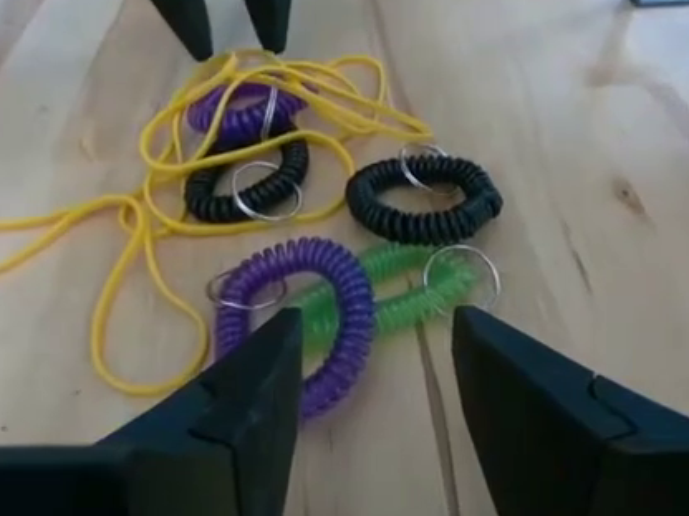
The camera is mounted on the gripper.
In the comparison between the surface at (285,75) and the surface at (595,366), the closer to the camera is the surface at (595,366).
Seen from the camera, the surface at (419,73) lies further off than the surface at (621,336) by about 8.8 centimetres.
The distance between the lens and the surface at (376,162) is 20.6 centimetres.
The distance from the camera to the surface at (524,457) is 8.0 centimetres.
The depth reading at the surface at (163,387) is 14.8 centimetres.
